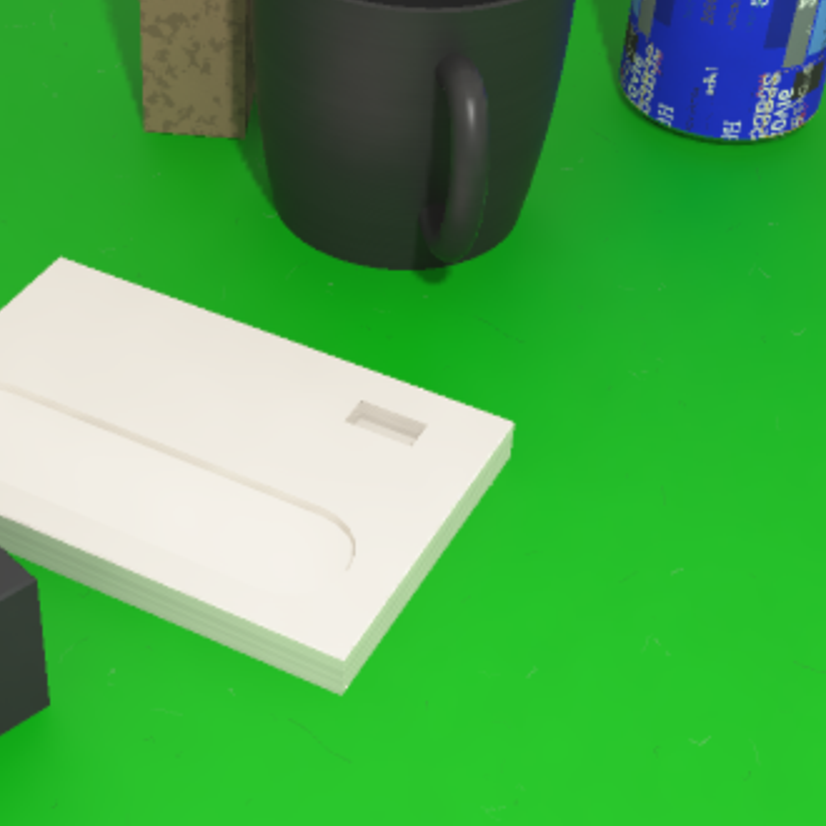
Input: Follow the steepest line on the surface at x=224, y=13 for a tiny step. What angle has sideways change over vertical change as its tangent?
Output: Approximately 0 deg.
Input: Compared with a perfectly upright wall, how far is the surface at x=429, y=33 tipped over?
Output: Approximately 0 deg.
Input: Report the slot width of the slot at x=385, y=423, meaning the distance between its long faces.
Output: Approximately 1.0 cm.
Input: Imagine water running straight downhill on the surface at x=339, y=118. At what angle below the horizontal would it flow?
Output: Approximately 87 deg.
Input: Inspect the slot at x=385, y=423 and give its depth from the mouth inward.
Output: Approximately 0.6 cm.
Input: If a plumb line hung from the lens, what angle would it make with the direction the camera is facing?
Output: Approximately 50 deg.
